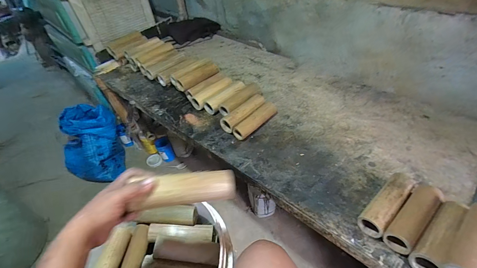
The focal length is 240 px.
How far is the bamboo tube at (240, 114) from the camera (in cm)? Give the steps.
Edge pixels: (222, 129), (260, 94)
Real size ≈ 17.9 cm
Apparent size = √((260 - 222)² + (129 - 94)²) = 52 px
Distance = focal length × real size / apparent size = 240 × 17.9 / 52 = 82.6 cm
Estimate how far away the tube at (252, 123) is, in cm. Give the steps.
Edge pixels: (235, 136), (274, 105)
Real size ≈ 17.2 cm
Apparent size = √((274 - 235)² + (136 - 105)²) = 50 px
Distance = focal length × real size / apparent size = 240 × 17.2 / 50 = 82.6 cm
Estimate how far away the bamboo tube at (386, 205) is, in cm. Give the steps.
Edge pixels: (404, 173), (365, 234)
Real size ≈ 16.8 cm
Apparent size = √((404 - 365)² + (234 - 173)²) = 72 px
Distance = focal length × real size / apparent size = 240 × 16.8 / 72 = 56.0 cm
